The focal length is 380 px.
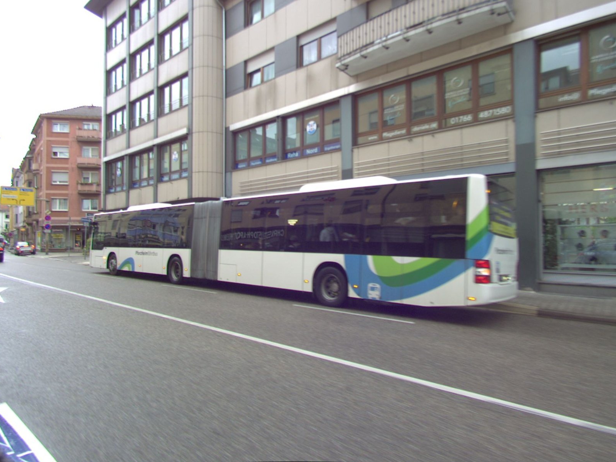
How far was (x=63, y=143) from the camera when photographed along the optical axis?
155 feet

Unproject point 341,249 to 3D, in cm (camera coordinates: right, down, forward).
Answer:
(75, 40, 867)

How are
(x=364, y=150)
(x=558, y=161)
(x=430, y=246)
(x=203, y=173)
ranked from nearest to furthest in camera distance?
(x=430, y=246) → (x=558, y=161) → (x=364, y=150) → (x=203, y=173)

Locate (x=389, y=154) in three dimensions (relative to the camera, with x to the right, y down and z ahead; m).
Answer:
(2.86, -2.62, 13.56)

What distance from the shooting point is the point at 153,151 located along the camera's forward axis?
2199 cm

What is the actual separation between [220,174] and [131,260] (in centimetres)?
639

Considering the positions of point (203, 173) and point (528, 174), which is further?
point (203, 173)

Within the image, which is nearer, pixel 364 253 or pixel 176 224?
pixel 364 253

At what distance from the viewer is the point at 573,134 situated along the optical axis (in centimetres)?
1019

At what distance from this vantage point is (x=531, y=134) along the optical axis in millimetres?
10747

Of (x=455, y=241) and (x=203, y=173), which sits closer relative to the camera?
(x=455, y=241)

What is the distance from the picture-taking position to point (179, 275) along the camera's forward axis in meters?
13.4

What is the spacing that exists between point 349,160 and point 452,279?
8366 mm

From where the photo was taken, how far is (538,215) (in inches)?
418

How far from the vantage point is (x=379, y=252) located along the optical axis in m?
8.02

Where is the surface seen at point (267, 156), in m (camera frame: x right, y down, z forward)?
(-1.89, -3.38, 17.84)

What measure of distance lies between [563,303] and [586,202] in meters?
3.13

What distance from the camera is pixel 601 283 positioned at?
32.8ft

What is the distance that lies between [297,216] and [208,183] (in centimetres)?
832

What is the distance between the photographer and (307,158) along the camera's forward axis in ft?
52.6

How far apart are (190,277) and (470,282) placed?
8739 millimetres

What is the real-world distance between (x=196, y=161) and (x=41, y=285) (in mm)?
9346

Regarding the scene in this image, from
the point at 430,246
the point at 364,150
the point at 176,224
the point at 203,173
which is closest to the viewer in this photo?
the point at 430,246
